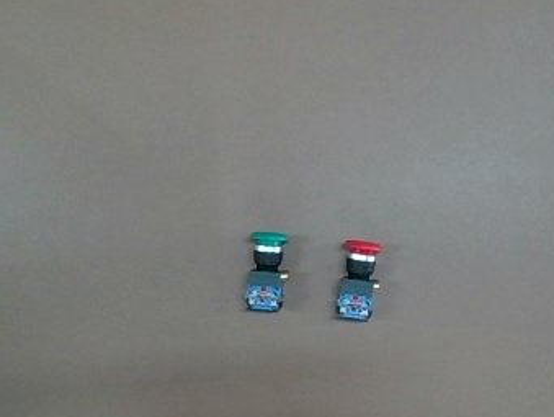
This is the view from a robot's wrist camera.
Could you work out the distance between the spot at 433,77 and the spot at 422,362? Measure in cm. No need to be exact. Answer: roughly 29 cm
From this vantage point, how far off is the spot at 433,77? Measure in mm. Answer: roughly 646 mm
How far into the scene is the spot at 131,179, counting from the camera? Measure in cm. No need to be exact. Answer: roughly 69 cm
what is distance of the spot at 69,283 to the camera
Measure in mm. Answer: roughly 689 mm
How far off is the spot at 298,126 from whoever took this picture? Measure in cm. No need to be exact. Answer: roughly 66 cm
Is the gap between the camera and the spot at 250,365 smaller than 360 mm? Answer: no
